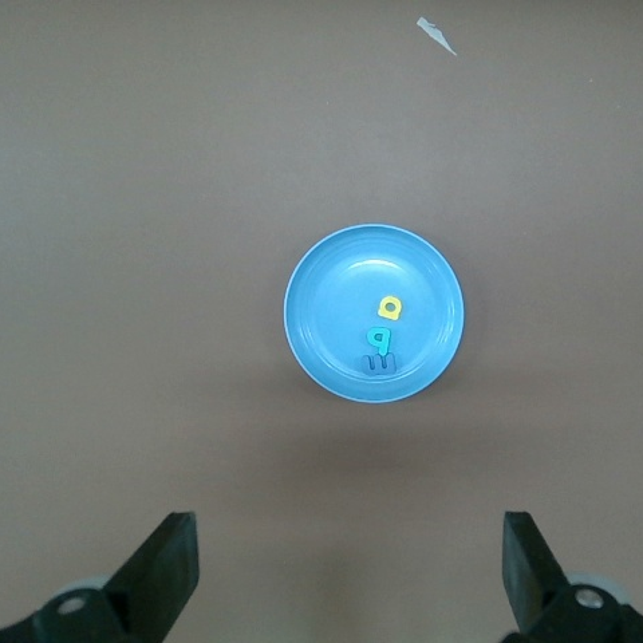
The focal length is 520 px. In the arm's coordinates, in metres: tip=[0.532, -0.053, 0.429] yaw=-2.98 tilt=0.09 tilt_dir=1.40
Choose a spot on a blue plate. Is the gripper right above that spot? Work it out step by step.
Blue plate: at (334, 288)
Going straight down, the gripper lands at: (386, 318)
Offset right in the image ≈ -0.058 m
Offset up in the image ≈ 0.036 m
Image right, in the arm's axes = (cos(yaw), sin(yaw)) = (cos(-2.98), sin(-2.98)) = (-0.987, -0.161)
Image up, in the arm's axes = (-sin(yaw), cos(yaw)) = (0.161, -0.987)
Move = offset right × image right + offset up × image up = -0.058 × (-0.987, -0.161) + 0.036 × (0.161, -0.987) = (0.063, -0.026) m
Goal = tip + move = (0.532, -0.053) + (0.063, -0.026) = (0.595, -0.079) m
Distance to move = √(0.063² + (-0.026)²) = 0.068 m
Lined up (within 0.02 m)? 0.068 ≥ 0.02, so no
